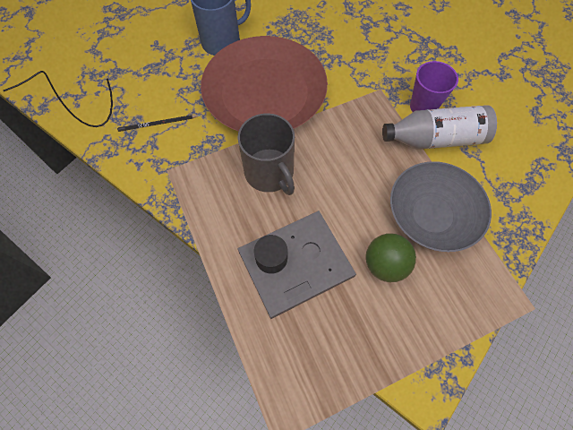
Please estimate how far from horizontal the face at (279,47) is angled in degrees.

Roughly 35 deg

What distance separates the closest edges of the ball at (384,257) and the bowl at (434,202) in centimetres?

Roughly 0.7 cm

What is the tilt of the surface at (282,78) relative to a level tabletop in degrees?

Roughly 0 deg

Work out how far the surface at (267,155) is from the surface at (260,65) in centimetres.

Roughly 20.2 cm

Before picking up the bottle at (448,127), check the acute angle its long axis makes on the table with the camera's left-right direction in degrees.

Roughly 5 deg

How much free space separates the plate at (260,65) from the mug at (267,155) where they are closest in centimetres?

Roughly 1.0 cm

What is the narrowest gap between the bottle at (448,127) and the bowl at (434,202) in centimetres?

Roughly 3.5 cm

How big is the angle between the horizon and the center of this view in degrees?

Roughly 66 deg

